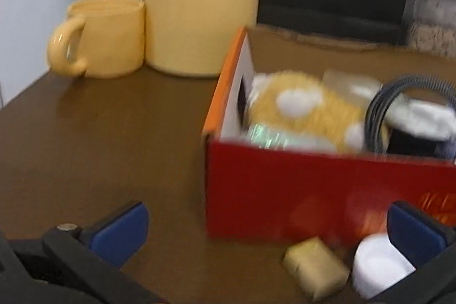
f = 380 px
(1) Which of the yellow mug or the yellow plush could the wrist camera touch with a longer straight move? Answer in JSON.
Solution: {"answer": "the yellow mug"}
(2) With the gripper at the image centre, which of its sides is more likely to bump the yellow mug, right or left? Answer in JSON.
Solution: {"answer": "left"}
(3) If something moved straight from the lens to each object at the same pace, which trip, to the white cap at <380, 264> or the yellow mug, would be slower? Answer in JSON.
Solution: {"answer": "the yellow mug"}
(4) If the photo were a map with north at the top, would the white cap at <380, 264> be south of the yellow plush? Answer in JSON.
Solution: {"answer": "yes"}
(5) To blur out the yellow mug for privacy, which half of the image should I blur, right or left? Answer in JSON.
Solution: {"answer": "left"}
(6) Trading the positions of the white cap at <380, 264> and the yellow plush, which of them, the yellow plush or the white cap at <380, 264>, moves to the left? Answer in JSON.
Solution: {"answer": "the white cap"}
